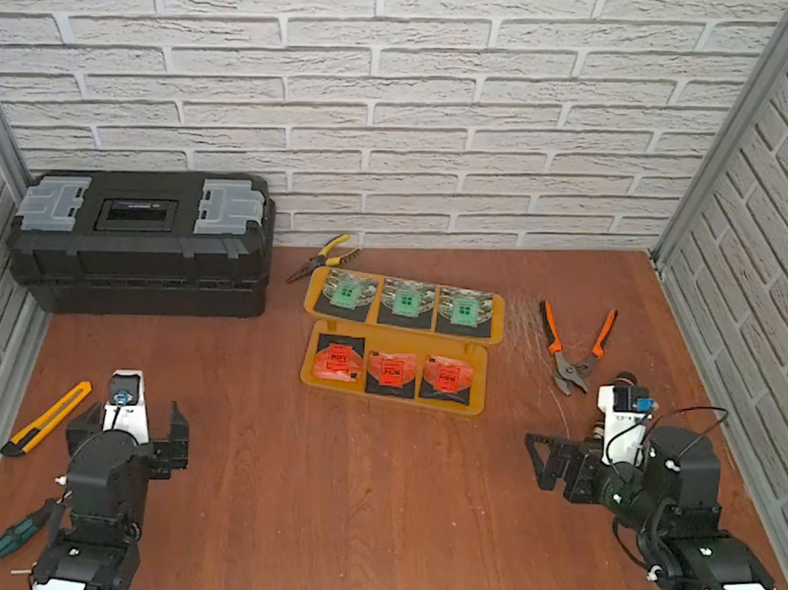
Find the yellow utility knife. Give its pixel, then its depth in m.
(54, 415), 0.988 m
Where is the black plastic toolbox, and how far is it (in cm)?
(116, 243), 100.7 cm
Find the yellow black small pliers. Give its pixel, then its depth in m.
(330, 255), 1.223 m
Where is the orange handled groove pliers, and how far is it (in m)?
(568, 375), 1.044 m
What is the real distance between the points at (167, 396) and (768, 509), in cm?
93.5
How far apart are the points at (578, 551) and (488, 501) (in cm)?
13.3
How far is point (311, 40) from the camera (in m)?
0.950
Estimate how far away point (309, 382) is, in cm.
104.3
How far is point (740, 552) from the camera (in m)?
0.595
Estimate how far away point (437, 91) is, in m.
1.017
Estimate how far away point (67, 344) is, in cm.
109.8
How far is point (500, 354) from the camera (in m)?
1.090
